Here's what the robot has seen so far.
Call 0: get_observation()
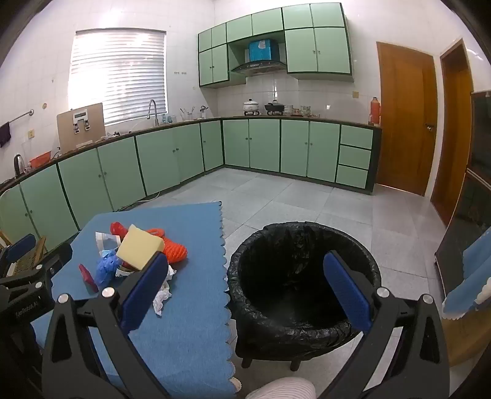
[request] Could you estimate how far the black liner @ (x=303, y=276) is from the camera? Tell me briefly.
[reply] Maybe 1.7ft.
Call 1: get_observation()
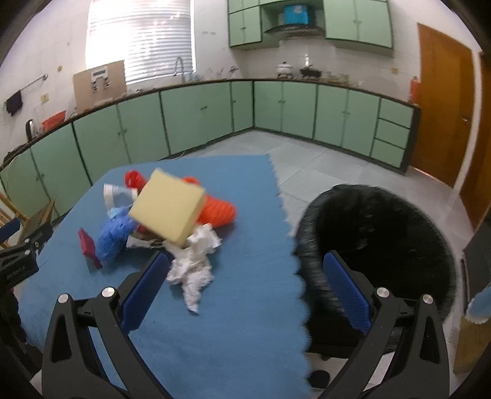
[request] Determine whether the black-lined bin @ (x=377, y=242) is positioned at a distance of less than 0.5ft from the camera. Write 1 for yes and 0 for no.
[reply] 0
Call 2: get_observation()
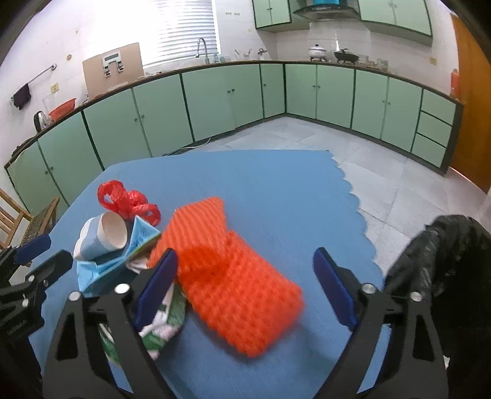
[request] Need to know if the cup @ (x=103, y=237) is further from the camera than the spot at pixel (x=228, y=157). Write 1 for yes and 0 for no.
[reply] 0
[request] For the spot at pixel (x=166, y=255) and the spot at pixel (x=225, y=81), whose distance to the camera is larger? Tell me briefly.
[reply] That would be the spot at pixel (x=225, y=81).
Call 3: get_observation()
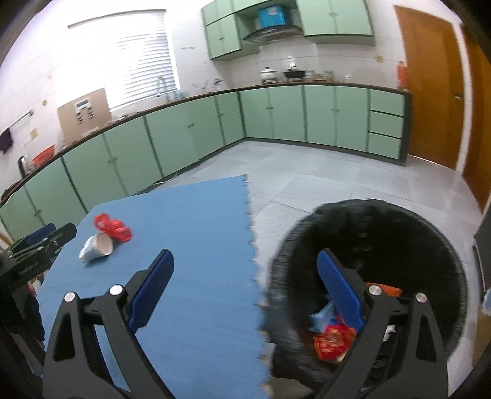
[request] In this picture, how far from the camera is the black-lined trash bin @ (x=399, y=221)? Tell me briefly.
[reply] About 0.9ft.
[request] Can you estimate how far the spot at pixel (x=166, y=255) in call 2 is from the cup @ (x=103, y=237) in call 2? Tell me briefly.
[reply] Somewhere around 0.5ft.
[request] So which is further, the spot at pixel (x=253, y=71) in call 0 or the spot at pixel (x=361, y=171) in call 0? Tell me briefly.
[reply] The spot at pixel (x=253, y=71) in call 0 lies farther out.
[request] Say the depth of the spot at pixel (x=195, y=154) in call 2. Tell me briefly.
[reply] It's 1.3ft away.
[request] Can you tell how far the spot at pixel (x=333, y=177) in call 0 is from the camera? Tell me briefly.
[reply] I'd estimate 6.5ft.
